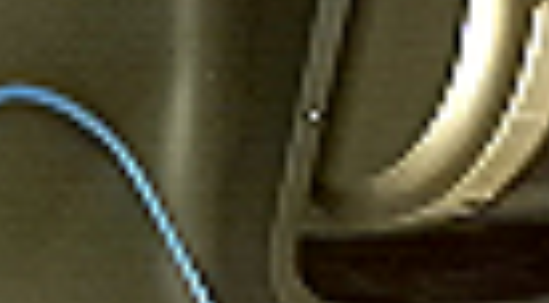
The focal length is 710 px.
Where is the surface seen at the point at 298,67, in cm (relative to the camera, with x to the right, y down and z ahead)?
(0.7, -2.7, 24.8)

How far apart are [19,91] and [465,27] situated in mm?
129

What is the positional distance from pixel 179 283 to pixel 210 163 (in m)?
0.047

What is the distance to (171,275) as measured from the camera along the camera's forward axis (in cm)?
26.7

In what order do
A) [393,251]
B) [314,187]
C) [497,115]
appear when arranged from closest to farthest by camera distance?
[497,115] < [314,187] < [393,251]

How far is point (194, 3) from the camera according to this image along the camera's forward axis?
0.834ft

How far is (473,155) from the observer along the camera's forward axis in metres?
0.222

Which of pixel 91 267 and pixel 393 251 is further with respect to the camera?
pixel 393 251

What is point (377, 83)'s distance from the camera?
0.243 metres

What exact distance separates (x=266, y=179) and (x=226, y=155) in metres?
0.017

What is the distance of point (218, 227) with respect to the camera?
270mm

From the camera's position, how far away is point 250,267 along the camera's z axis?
0.900 feet

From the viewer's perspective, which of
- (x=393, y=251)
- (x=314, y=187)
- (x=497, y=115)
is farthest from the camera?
(x=393, y=251)

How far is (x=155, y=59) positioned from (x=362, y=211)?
0.088m

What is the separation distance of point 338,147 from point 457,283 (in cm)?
11.8

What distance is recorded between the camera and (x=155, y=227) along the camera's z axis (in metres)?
0.260

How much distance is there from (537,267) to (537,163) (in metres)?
0.155

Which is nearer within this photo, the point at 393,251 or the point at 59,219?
the point at 59,219

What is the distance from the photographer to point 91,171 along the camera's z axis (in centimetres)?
24.3

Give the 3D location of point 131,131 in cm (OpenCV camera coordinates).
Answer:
(-5.1, -0.7, 25.1)

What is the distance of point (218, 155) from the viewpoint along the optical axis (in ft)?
0.869

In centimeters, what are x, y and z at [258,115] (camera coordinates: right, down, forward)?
(-0.6, -1.2, 25.8)

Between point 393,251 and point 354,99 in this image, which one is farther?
point 393,251
